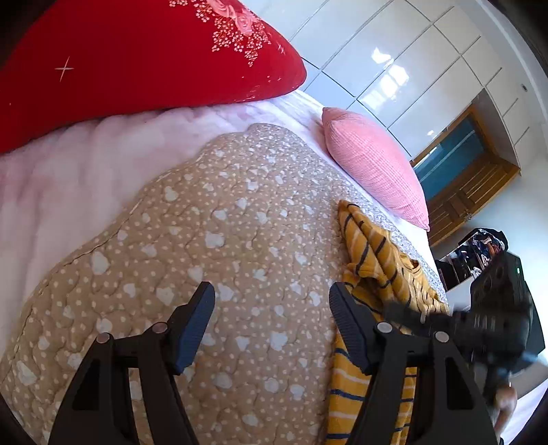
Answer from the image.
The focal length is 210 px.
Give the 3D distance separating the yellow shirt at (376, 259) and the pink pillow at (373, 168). 291 mm.
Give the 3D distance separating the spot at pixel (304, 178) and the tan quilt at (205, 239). 228 mm.
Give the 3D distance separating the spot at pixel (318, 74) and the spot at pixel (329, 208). 1830 mm.
